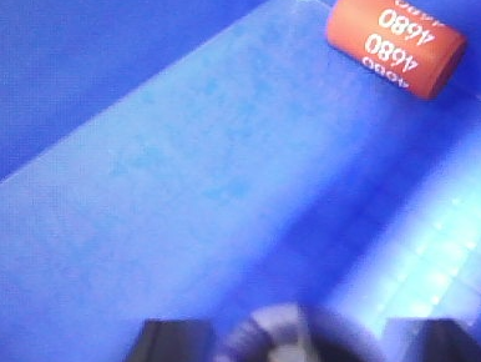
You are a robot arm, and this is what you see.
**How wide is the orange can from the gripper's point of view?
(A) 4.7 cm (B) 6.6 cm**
A

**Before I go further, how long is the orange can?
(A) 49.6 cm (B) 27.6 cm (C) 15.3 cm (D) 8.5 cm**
D

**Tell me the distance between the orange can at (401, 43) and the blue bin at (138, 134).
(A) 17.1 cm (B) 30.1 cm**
A

